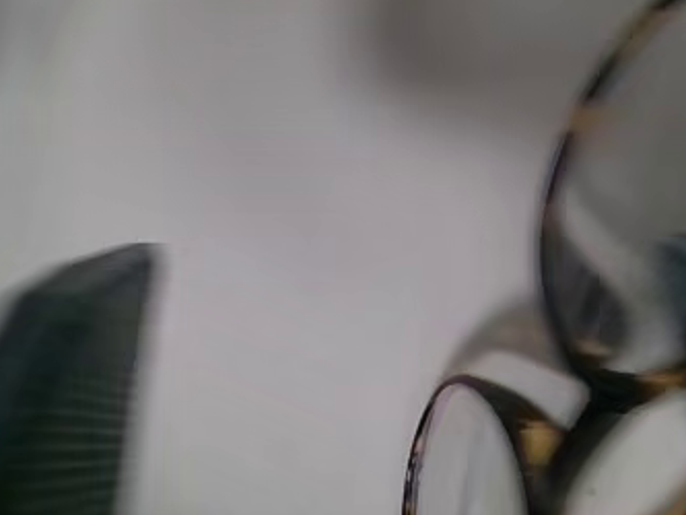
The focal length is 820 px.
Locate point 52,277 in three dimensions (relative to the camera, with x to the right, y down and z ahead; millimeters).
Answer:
(-29, 2, 82)

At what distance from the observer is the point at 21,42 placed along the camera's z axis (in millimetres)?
236

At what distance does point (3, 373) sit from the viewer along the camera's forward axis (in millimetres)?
67

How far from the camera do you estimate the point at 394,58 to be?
142 millimetres

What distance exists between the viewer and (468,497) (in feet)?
0.461

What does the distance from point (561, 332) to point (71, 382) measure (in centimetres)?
7.8

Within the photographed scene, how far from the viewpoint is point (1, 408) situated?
6.4 cm

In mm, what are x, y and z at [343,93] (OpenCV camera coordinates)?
(0, -31, 151)

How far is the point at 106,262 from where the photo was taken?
0.287 ft

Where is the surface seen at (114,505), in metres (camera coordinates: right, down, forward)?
(-0.023, 0.025, 0.083)

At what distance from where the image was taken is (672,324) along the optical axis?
8.8 centimetres

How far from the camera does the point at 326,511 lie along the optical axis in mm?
164

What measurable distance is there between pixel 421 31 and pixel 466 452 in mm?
72

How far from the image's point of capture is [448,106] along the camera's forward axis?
0.444 feet
